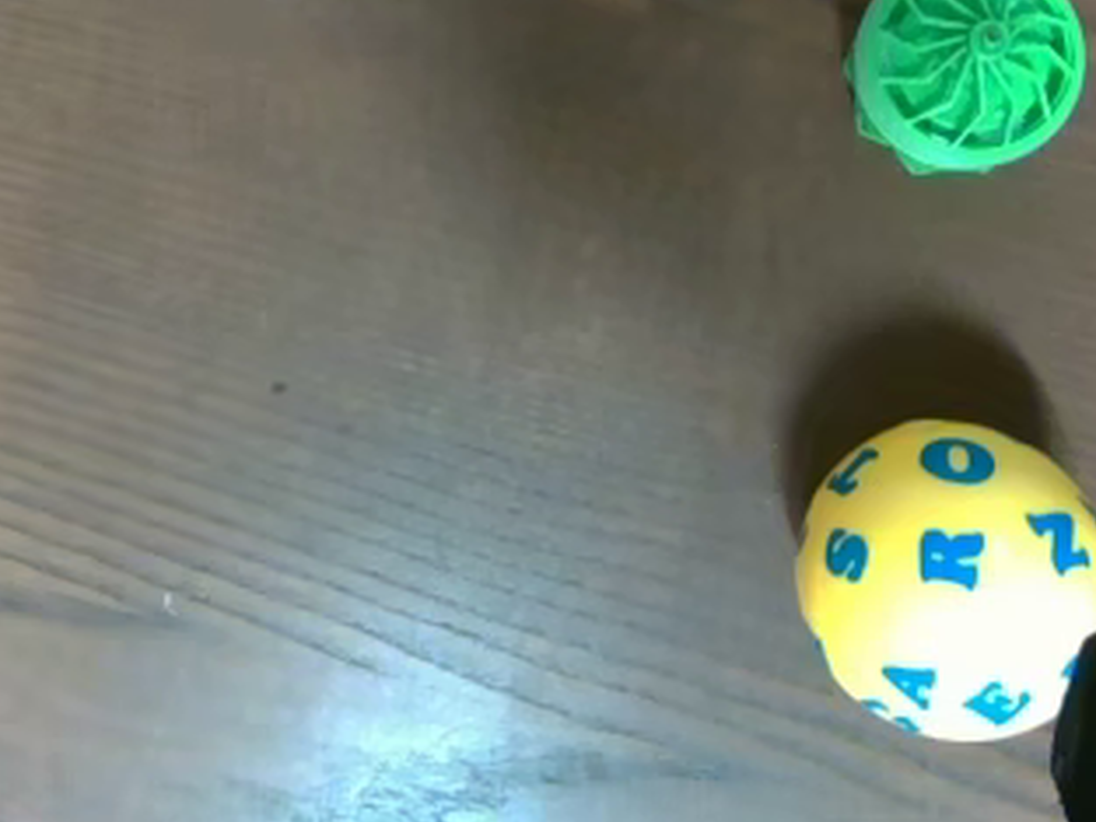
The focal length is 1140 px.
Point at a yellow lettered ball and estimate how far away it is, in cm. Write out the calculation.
Position in the image: (961, 568)
Edges: (866, 708), (1037, 452)
Apparent span = sqrt((1037 - 866)^2 + (708 - 452)^2) = 308 px
Physical span ≈ 6.3 cm
Distance from the camera = focal length * physical span / apparent span = 1140 * 6.3 / 308 = 23.3 cm
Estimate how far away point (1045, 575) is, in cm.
21.6
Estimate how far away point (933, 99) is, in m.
0.258
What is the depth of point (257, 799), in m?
0.288
